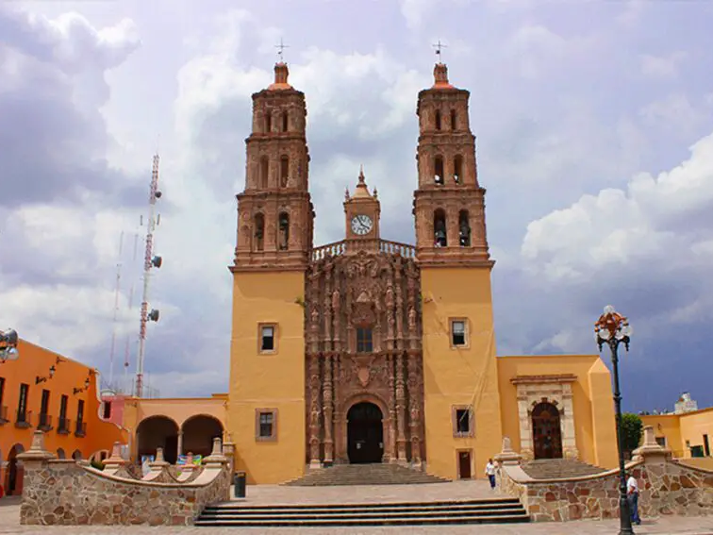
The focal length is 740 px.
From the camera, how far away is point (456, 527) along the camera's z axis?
56.4 feet

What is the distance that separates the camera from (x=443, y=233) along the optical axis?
34084 millimetres

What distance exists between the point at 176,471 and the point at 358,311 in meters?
10.4

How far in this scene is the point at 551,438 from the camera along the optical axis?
31.0 meters

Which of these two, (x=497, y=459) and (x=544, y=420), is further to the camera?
(x=544, y=420)

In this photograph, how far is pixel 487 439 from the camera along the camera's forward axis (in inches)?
1199

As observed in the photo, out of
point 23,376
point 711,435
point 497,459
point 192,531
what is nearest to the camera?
point 192,531

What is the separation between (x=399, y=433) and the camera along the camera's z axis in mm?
30667

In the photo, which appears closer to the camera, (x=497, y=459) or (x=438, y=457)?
(x=497, y=459)

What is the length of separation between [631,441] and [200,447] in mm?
25673

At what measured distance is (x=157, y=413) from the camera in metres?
35.9

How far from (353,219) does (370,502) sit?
1663 centimetres

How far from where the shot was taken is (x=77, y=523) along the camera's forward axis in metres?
18.3

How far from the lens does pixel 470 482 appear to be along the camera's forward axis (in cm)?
2860

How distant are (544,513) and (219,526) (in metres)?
7.97

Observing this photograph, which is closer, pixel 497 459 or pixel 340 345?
pixel 497 459

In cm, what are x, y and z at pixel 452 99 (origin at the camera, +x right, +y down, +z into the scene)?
(459, -805, 3555)

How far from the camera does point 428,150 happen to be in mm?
34648

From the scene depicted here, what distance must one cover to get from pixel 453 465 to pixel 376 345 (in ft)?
19.4

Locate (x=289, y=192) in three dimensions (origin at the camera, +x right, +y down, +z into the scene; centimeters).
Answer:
(-310, -342, 3407)

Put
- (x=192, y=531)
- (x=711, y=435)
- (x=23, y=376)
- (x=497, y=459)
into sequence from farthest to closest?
(x=711, y=435) → (x=23, y=376) → (x=497, y=459) → (x=192, y=531)

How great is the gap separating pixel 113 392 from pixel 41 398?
705 cm

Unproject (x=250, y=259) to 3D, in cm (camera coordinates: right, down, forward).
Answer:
(-475, -34, 3323)
